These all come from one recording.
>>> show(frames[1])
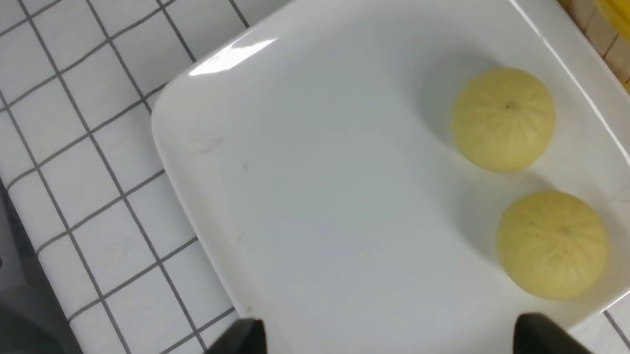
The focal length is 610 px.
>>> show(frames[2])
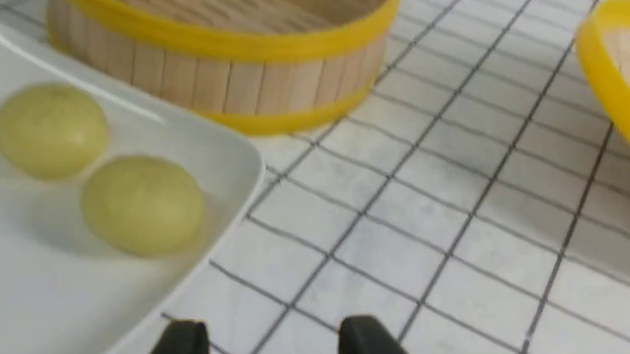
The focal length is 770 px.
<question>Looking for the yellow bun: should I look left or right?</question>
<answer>left</answer>
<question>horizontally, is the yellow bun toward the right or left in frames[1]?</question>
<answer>right</answer>
